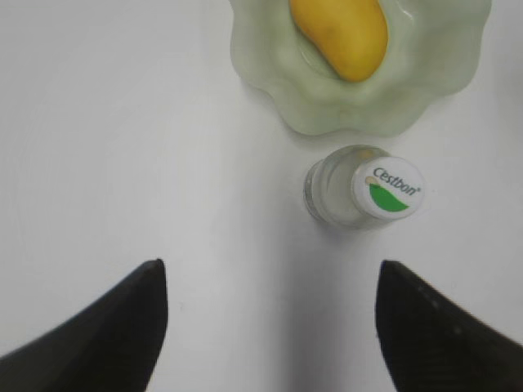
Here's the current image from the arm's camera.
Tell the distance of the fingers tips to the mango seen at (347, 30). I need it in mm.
It measures 253 mm.
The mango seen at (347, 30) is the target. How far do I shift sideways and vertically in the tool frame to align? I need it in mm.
Move 63 mm right and 70 mm up.
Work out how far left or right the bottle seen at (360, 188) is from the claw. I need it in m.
Maybe 0.045 m right.
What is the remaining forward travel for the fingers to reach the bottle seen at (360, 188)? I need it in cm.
7.9 cm in the pointing direction.
